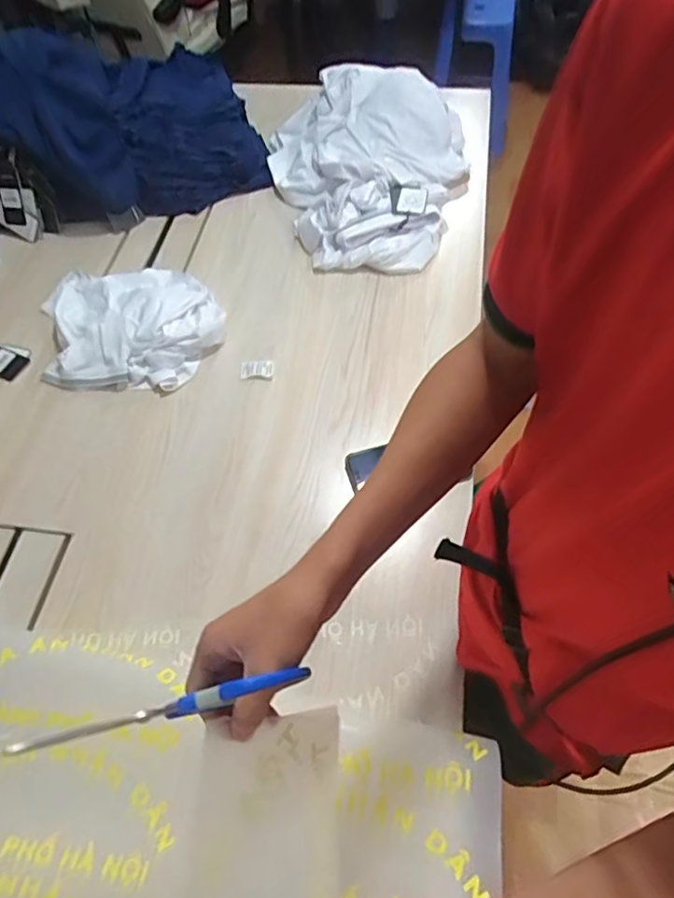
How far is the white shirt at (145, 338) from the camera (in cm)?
92.8
